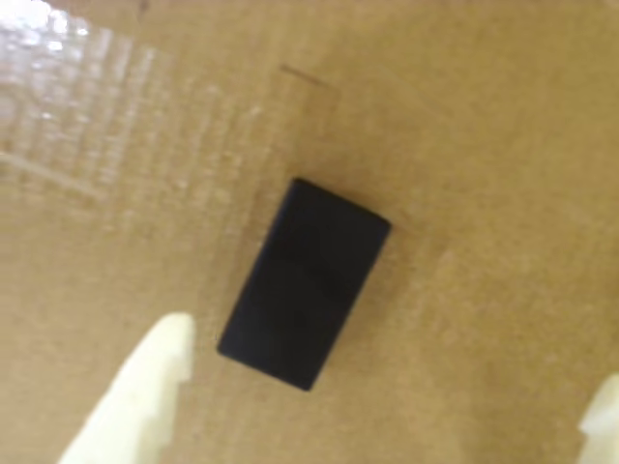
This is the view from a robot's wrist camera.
### I'm wondering how far point column 398, row 111 is from point column 409, row 46. Use meters. Answer in JSON.
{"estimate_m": 0.014}

### From the camera, how far is point column 376, row 22, in meters? Answer in JSON.
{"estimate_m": 0.172}

### How far away does point column 592, row 160 sit from the point where this was shot, in meters? Answer in JSON.
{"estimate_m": 0.178}

### So how far away from us is point column 403, row 58 in this picture, in meters? Answer in JSON.
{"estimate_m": 0.173}

### From where this photo was taken, how far away is point column 490, row 292, in meters? Answer in JSON.
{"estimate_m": 0.180}

